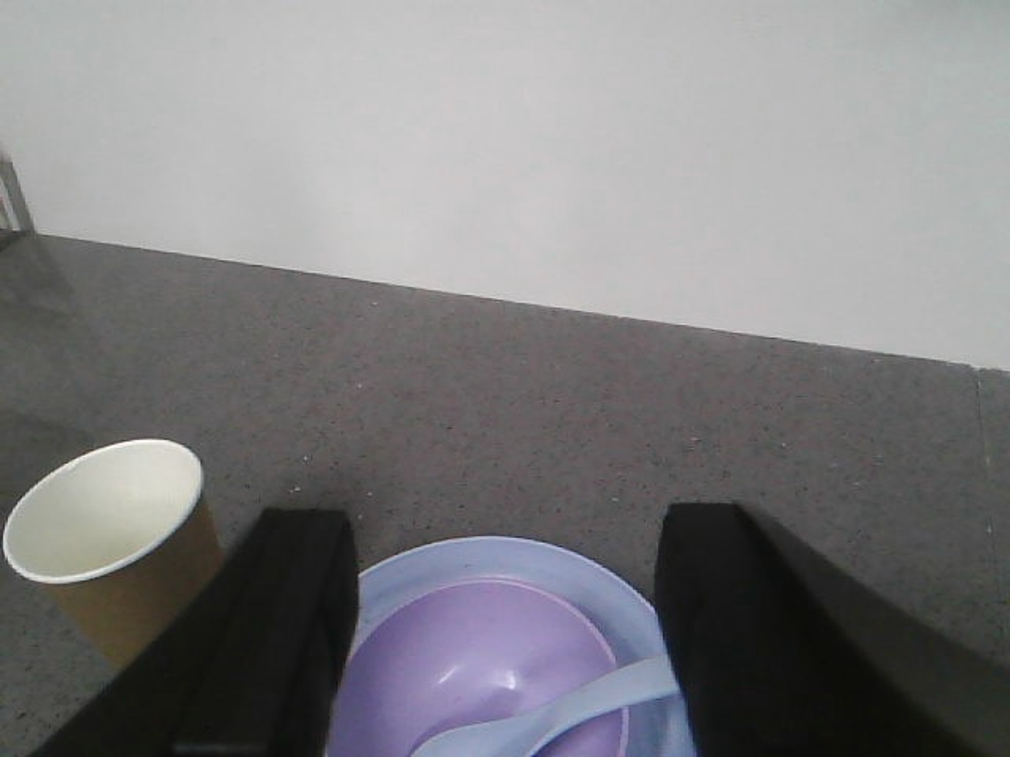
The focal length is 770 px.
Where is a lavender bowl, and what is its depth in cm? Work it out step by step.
Pixel: (482, 650)
Edges: (429, 594), (479, 722)
Size in pixels = sqrt((479 - 429)^2 + (722 - 594)^2) = 137 px
True size: about 6.7 cm
Distance = focal length * true size / size in pixels = 770 * 6.7 / 137 = 37.7 cm
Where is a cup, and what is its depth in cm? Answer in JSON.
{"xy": [114, 532], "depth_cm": 41.0}
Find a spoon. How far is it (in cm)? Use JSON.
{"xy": [524, 734], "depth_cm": 35.5}
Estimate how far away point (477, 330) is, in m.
0.695
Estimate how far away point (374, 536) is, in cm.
50.8
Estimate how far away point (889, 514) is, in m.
0.484
